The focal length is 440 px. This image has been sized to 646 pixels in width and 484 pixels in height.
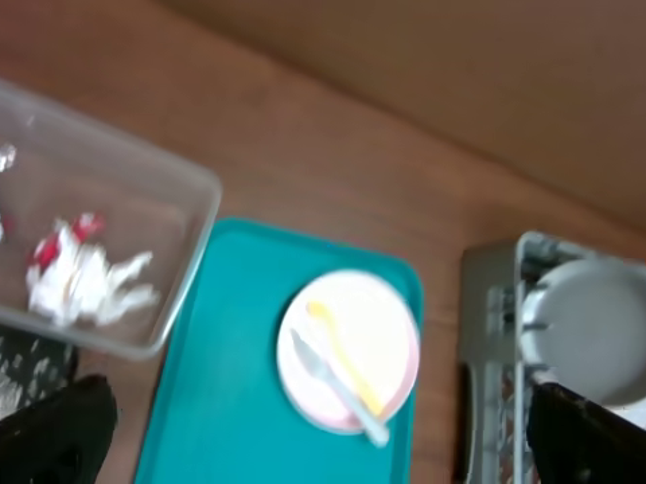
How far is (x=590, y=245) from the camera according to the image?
2.438 feet

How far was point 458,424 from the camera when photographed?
580 mm

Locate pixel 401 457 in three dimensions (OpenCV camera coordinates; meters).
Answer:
(0.096, 0.264, 0.531)

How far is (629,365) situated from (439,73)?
424 mm

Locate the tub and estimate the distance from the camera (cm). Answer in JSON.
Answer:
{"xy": [182, 182], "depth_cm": 45.3}

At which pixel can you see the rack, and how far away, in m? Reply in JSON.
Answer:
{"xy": [491, 309], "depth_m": 0.568}

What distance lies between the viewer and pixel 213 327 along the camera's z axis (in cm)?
49.3

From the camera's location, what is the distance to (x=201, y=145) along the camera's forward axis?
21.19 inches

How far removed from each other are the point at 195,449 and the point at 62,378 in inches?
6.01

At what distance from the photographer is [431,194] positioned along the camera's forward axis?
64.9 cm

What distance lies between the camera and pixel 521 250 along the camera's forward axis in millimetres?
555

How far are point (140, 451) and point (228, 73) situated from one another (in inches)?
18.08

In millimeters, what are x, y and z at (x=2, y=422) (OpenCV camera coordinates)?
(-51, 29, 69)

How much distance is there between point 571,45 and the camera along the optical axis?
47.0 cm

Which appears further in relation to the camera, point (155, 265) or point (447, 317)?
point (447, 317)

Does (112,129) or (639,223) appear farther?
(639,223)

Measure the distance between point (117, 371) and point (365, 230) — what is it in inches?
13.43

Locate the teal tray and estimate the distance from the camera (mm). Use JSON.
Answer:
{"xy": [228, 351], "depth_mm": 493}

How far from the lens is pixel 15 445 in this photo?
6.5cm
